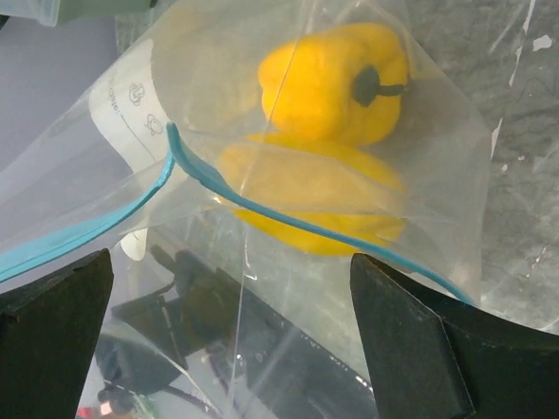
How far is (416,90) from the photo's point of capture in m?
0.25

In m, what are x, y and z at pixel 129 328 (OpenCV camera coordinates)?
(-0.147, 0.116, 0.391)

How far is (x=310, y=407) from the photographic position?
0.40 metres

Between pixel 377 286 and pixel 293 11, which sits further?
pixel 293 11

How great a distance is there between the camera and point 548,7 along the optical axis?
195 mm

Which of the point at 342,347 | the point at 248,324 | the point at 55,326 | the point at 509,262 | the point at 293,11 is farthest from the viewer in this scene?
the point at 248,324

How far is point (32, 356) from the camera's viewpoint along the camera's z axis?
9.0 centimetres

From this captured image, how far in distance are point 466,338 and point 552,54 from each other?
181mm

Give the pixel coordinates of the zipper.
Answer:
[284,217]

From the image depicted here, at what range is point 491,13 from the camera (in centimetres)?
21.2

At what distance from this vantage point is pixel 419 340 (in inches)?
3.61

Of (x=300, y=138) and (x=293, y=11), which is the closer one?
(x=300, y=138)

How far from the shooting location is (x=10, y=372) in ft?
0.27

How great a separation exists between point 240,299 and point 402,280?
0.35 meters

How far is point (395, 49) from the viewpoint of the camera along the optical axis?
24.2 cm

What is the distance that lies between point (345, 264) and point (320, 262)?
1.06 inches

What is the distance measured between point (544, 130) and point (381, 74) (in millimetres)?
85

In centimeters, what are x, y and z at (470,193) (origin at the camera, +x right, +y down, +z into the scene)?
(10.7, -0.9, 24.0)
